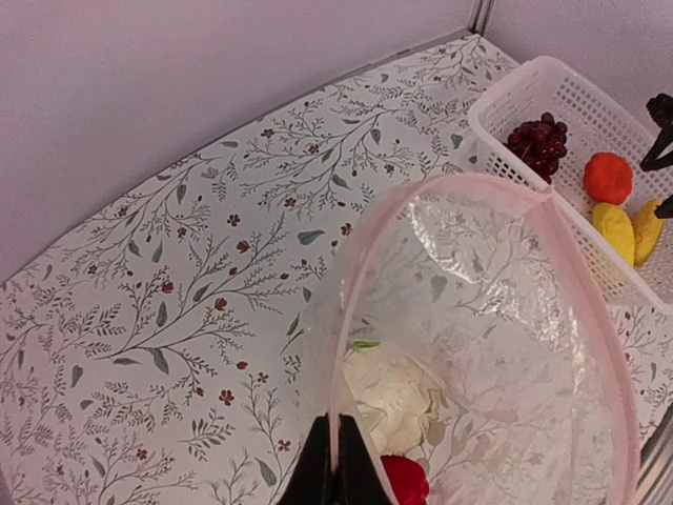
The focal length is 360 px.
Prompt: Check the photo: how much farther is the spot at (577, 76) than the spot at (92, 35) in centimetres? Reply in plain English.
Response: The spot at (577, 76) sits deeper in the scene than the spot at (92, 35), by 13.9 cm.

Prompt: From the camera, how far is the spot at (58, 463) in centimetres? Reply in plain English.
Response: The spot at (58, 463) has a depth from the camera of 30.4 cm.

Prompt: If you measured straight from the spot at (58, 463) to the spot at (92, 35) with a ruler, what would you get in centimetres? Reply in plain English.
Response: The vector from the spot at (58, 463) to the spot at (92, 35) has a length of 50.9 cm.

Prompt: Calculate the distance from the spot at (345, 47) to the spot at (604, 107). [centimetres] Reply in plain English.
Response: The vector from the spot at (345, 47) to the spot at (604, 107) has a length of 42.2 cm.

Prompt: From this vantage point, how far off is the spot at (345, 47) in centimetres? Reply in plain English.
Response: The depth at the spot at (345, 47) is 51.8 cm.

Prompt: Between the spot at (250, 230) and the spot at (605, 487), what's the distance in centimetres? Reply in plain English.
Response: Measured point to point, the spot at (250, 230) and the spot at (605, 487) are 54.8 cm apart.

